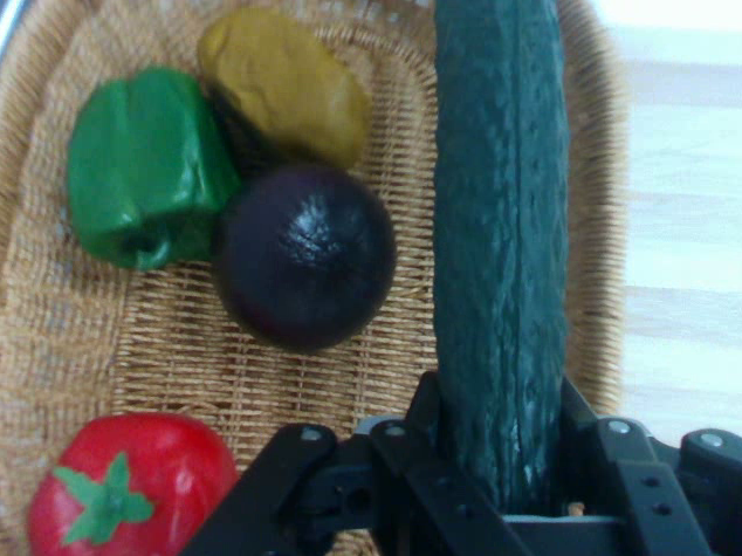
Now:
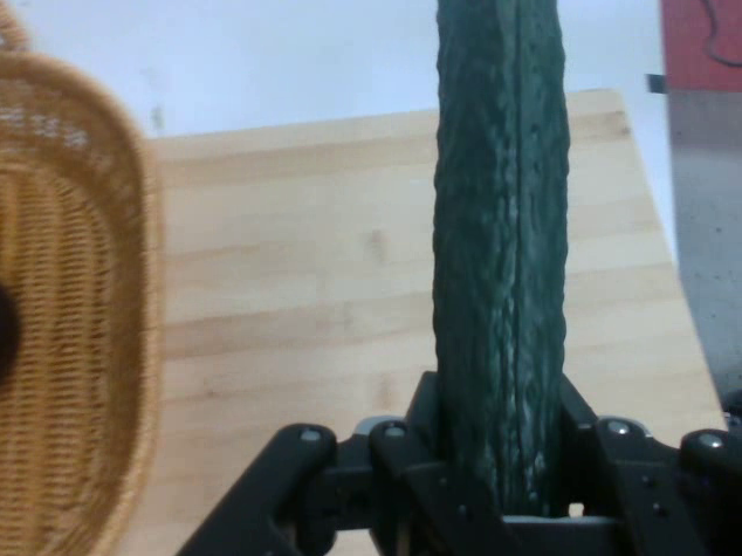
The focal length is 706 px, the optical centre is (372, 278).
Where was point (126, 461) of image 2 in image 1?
hidden
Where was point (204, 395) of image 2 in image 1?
hidden
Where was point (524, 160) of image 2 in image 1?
moved
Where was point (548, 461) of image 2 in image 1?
moved
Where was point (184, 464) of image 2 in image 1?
hidden
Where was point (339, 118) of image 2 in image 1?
out of view
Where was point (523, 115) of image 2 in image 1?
moved
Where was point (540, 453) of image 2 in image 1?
moved
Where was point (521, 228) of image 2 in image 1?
moved
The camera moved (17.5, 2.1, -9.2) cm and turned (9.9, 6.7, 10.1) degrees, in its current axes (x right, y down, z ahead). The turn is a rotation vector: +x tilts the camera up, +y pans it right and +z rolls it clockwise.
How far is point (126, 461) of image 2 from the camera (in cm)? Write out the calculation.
In image 1: hidden, so can't triangulate
Depth by eye ≈ 34.7 cm
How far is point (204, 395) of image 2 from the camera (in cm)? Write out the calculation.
In image 1: hidden, so can't triangulate
Depth by eye ≈ 42.4 cm
